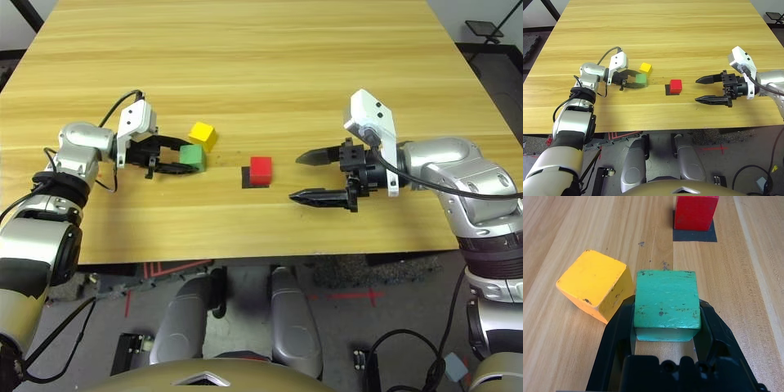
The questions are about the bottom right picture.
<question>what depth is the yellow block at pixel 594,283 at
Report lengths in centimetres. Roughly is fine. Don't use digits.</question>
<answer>eleven centimetres</answer>
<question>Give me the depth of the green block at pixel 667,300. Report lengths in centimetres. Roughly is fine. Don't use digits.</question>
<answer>ten centimetres</answer>
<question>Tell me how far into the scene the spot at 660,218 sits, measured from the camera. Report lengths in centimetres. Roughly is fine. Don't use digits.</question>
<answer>twenty-one centimetres</answer>
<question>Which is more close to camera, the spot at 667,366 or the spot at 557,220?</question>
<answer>the spot at 667,366</answer>
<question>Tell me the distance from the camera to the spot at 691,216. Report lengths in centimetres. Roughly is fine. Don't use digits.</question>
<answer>eighteen centimetres</answer>
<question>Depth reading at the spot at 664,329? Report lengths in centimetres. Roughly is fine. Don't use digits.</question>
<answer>ten centimetres</answer>
